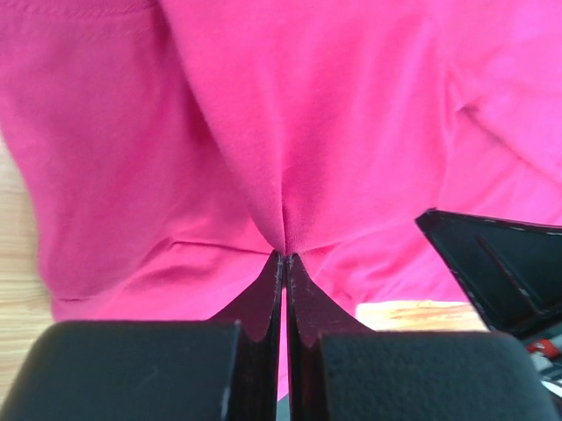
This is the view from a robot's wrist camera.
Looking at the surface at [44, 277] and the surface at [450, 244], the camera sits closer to the surface at [44, 277].
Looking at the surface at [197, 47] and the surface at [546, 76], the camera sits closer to the surface at [197, 47].
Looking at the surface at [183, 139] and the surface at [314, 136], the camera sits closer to the surface at [183, 139].
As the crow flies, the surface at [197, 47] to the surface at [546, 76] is 10.9 in.
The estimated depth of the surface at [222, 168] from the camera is 6.5 in.
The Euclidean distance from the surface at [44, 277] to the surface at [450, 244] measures 8.0 in.
